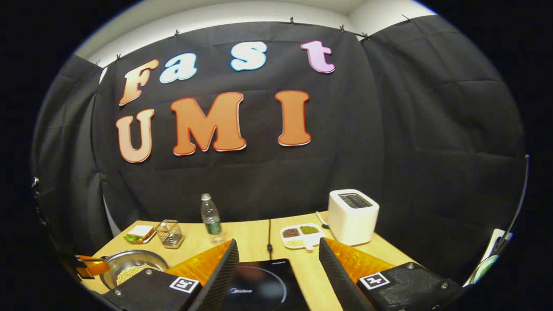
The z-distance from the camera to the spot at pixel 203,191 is 0.759 m.
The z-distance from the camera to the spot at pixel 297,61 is 0.792 m.
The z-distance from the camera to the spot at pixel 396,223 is 0.712 m.
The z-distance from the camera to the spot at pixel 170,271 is 0.066 m.
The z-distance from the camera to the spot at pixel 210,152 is 0.754 m.
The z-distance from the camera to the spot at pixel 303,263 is 0.407 m.
